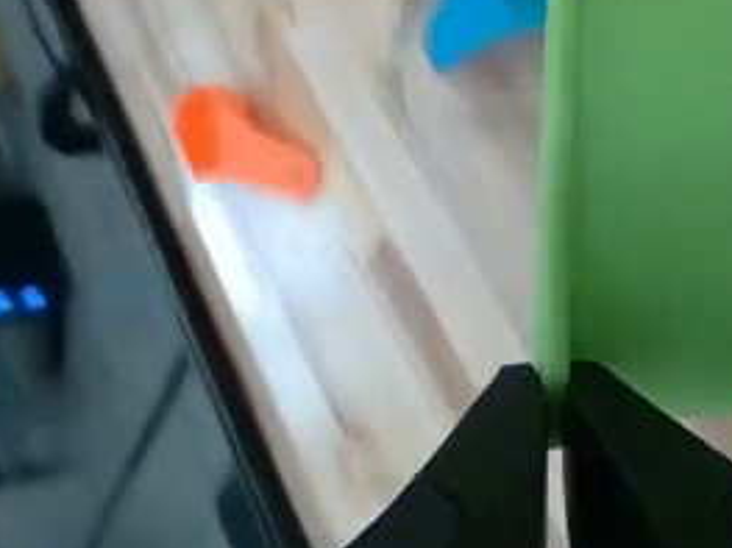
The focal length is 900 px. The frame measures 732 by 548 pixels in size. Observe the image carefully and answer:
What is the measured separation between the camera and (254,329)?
653 mm

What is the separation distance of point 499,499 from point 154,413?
128.25 inches

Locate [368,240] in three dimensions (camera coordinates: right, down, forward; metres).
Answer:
(0.003, -0.019, 0.526)

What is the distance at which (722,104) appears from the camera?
9.9 centimetres

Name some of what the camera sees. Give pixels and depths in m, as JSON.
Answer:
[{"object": "green measuring cup", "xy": [694, 184], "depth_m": 0.099}]

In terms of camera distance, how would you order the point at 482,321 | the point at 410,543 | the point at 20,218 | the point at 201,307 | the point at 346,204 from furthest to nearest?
1. the point at 20,218
2. the point at 201,307
3. the point at 346,204
4. the point at 482,321
5. the point at 410,543

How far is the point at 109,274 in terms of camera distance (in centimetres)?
340.2

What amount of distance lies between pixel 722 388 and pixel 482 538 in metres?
0.059

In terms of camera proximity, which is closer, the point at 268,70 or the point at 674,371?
the point at 674,371

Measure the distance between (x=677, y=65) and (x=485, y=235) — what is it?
34.4cm

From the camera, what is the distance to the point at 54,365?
13.512 feet

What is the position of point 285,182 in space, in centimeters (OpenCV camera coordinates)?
(-4.9, -5.8, 57.2)

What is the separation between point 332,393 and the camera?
0.579 metres

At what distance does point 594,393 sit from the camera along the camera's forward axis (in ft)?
0.306

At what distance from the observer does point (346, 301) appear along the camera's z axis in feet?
1.816

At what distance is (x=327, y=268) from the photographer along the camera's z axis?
1.858ft

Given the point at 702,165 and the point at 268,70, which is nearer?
the point at 702,165

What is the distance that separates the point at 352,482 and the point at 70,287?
3419mm
